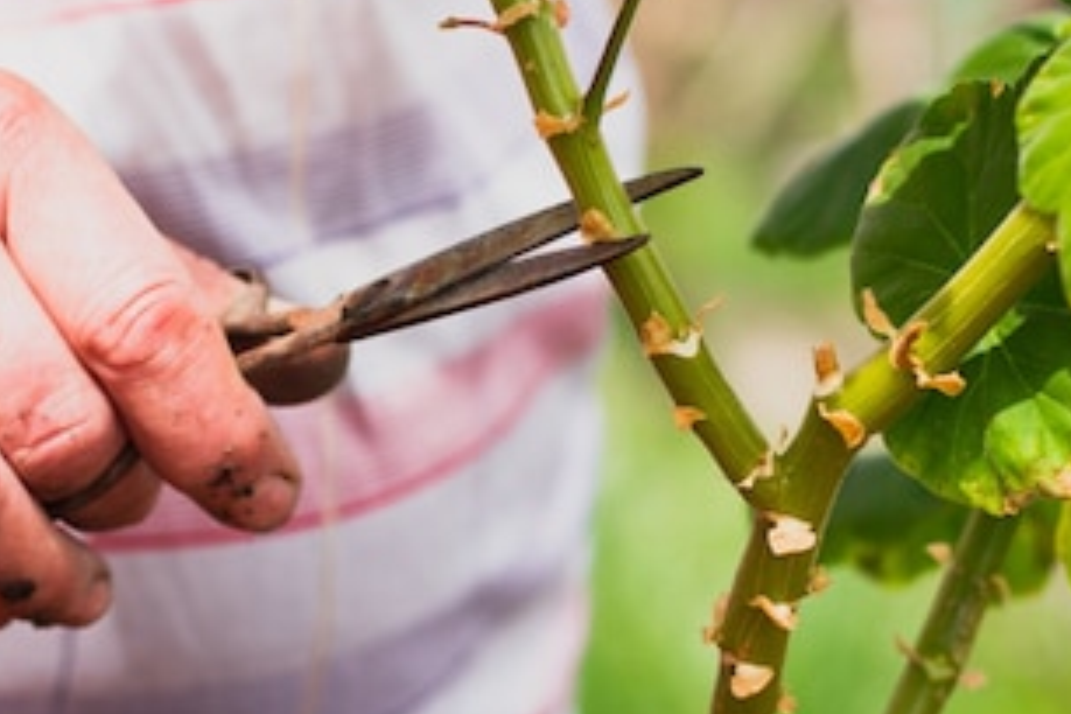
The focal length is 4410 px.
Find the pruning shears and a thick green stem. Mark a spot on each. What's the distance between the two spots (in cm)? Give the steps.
Pruning shears: pixel (404, 302), depth ≈ 91.5 cm
Thick green stem: pixel (792, 586), depth ≈ 90.9 cm
Difference in the image plane ≈ 9.9 cm
Depth difference = 91.5 − 90.9 = 0.6 cm
Total distance = √(difference in the image plane² + depth difference²) = √(9.9² + 0.6²) = 9.9 cm
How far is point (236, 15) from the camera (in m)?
1.108
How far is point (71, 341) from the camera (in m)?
0.912
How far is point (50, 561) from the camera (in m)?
0.926
